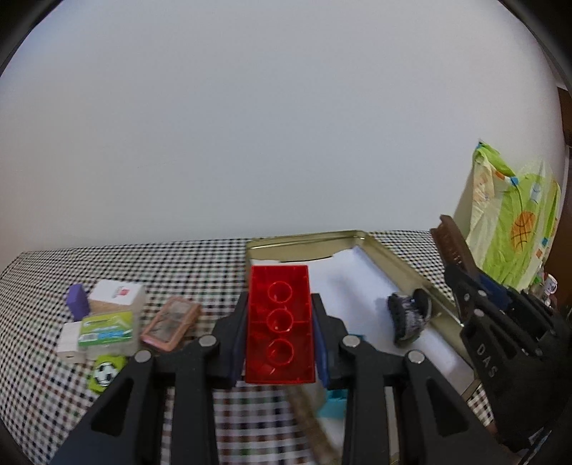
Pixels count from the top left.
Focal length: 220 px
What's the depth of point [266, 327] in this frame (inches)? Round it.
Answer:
4 inches
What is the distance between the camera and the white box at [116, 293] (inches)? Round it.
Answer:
8 inches
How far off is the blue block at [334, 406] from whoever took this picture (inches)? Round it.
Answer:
4 inches
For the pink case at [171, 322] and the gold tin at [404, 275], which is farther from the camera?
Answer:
The gold tin
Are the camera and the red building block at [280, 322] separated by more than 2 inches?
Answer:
Yes
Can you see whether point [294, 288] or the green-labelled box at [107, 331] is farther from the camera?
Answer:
The green-labelled box at [107, 331]
